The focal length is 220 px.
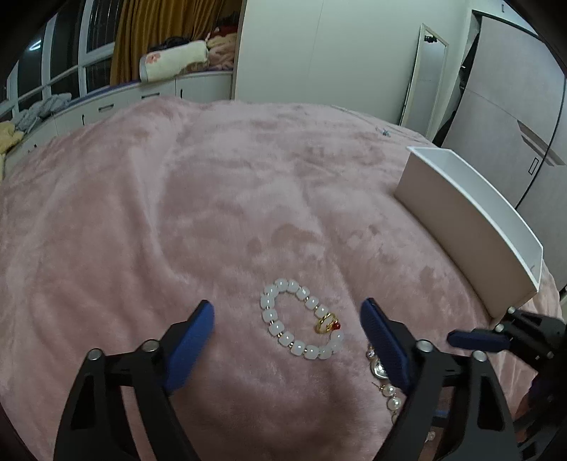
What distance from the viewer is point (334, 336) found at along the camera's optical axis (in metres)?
0.155

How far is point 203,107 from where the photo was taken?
0.474m

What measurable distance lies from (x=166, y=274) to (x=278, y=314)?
9.0 centimetres

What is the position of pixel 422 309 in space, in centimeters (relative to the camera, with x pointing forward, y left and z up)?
(18.8, -14.4, -6.8)

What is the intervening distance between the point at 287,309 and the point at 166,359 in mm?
108

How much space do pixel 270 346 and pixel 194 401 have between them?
0.065 metres

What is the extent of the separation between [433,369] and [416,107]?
1.877 m

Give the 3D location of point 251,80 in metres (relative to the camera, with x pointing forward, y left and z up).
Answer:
(0.877, 0.173, 0.845)

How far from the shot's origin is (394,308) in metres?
0.185

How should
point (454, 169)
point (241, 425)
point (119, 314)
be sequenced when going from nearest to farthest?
1. point (241, 425)
2. point (119, 314)
3. point (454, 169)

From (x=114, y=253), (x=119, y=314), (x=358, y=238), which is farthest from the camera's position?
(x=358, y=238)

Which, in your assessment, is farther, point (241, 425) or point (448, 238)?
point (448, 238)

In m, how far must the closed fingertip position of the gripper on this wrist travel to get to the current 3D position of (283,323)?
0.030

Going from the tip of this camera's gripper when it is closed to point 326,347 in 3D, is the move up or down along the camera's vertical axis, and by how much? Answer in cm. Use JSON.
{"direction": "down", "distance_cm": 4.1}

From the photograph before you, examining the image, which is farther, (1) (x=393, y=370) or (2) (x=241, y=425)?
(2) (x=241, y=425)

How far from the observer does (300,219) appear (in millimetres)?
236

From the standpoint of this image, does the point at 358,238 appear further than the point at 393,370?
Yes

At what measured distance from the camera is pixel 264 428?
9.7cm

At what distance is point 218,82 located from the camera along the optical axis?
3.414 feet

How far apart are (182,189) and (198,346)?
0.624ft

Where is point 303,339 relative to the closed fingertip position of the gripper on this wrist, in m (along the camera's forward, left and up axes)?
(0.015, -0.014, -0.034)

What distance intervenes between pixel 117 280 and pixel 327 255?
19.1 centimetres

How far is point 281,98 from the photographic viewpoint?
1.005 meters

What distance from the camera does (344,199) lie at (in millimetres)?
284

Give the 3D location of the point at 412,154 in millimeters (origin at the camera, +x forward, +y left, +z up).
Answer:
(274, -196, 140)

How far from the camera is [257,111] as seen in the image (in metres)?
0.490

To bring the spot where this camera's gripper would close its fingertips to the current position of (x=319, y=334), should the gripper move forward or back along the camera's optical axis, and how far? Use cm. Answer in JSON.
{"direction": "forward", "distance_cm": 2.2}
